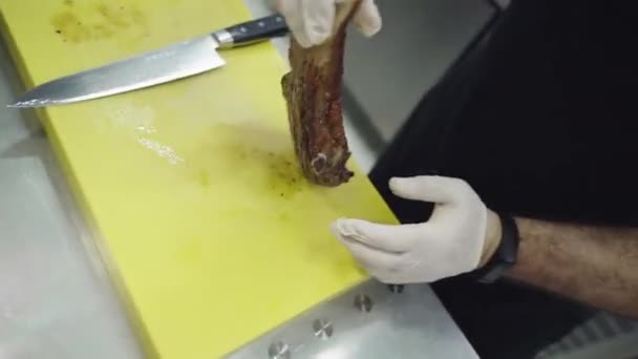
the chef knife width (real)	0.04 meters
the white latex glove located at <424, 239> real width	0.11 meters
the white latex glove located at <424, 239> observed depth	1.15 meters
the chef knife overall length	0.34 meters
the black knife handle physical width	0.03 meters
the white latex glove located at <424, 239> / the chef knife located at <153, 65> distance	0.39 meters
